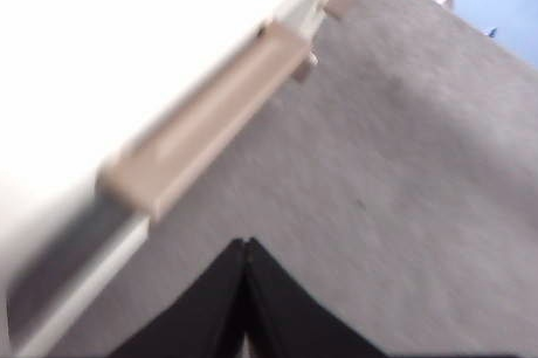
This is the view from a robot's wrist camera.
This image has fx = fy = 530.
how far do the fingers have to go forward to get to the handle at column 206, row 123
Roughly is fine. Approx. 4 inches.
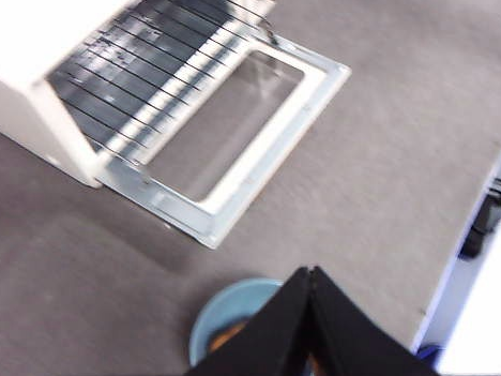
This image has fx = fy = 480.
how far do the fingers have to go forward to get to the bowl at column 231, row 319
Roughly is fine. Approx. 12 inches.
